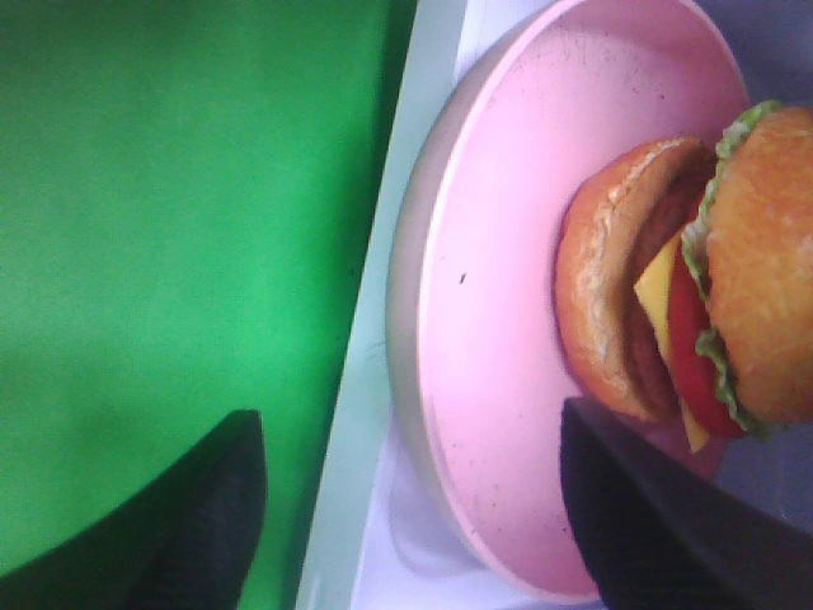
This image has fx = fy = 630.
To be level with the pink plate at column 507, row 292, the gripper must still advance 4.2 inches.
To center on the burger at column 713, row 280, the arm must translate right.
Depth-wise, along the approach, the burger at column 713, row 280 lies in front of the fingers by 3.3 inches.
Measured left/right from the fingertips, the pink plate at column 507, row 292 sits 1.5 inches right.
